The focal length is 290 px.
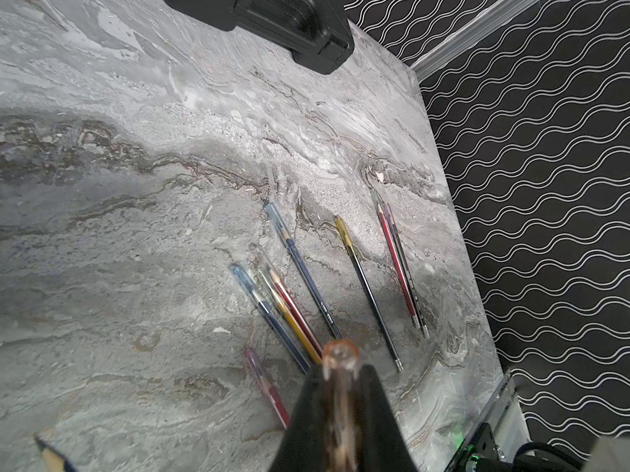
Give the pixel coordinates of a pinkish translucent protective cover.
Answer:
(342, 355)

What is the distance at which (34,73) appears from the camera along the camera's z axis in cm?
20.6

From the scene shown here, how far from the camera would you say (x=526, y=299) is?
0.594 m

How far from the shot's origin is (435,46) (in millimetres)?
698

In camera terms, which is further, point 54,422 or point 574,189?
point 574,189

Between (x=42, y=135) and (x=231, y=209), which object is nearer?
(x=42, y=135)

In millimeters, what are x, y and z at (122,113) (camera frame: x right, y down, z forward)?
(-145, -89, 236)

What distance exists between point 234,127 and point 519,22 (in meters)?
0.704

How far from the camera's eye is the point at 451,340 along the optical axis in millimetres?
487

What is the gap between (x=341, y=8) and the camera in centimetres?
38.5

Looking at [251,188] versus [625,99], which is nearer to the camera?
[251,188]

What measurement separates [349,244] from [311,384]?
28.7 cm

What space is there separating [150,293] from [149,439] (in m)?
0.084

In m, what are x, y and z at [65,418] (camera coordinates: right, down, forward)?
(-0.134, 0.093, 0.180)

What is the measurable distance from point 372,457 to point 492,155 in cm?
73.8

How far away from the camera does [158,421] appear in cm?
20.6

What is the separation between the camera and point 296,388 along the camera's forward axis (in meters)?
0.275

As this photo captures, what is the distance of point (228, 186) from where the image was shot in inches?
11.05
